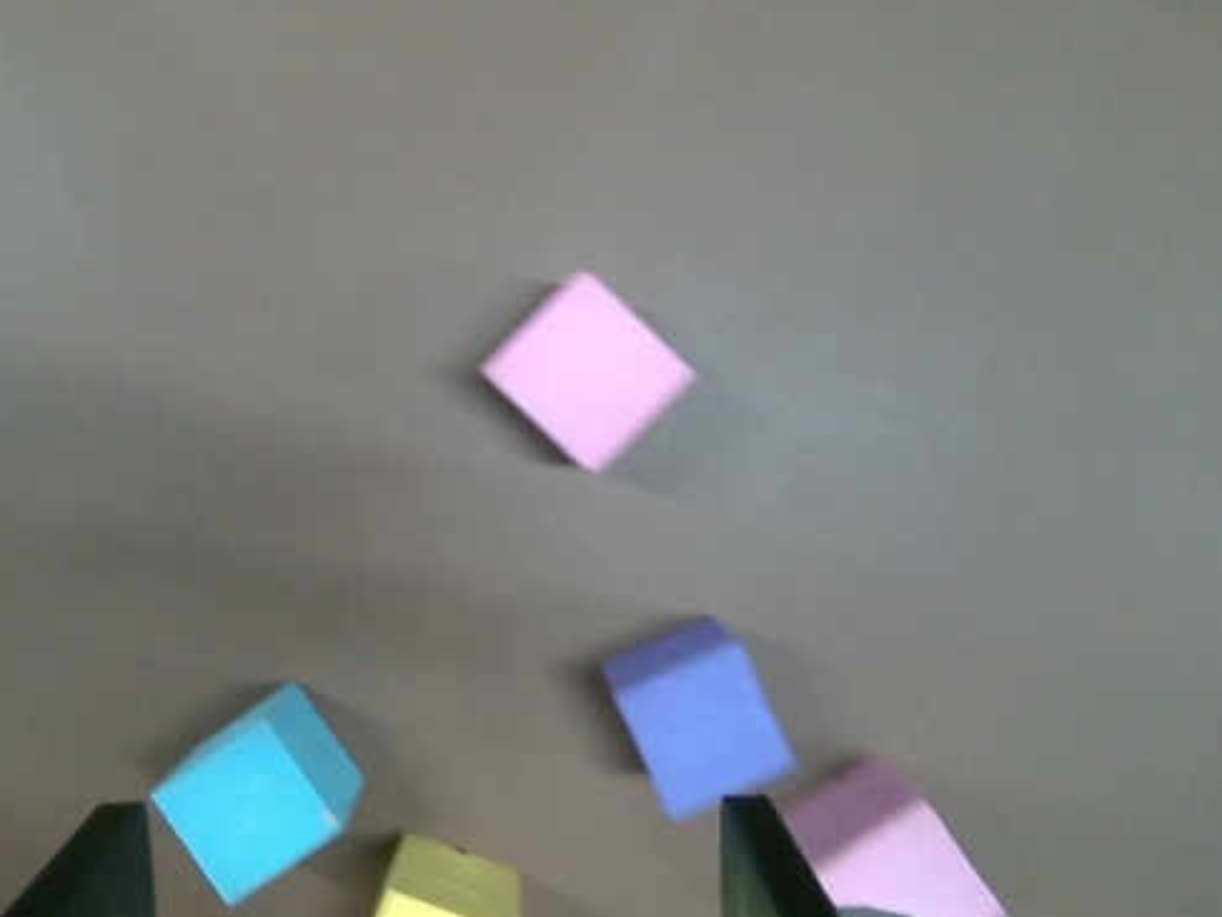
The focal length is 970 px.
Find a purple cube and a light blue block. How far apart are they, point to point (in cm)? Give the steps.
Purple cube: pixel (687, 692), depth ≈ 40.5 cm
Light blue block: pixel (264, 792), depth ≈ 40.5 cm
Offset across the image ≈ 18.2 cm
Depth offset = 40.5 - 40.5 = 0.0 cm
Straight-line distance = √(offset across the image² + depth offset²) = √(18.2² + 0.0²) = 18.2 cm
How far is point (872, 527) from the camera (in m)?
0.462
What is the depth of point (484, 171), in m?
0.455
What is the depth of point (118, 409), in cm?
46.1
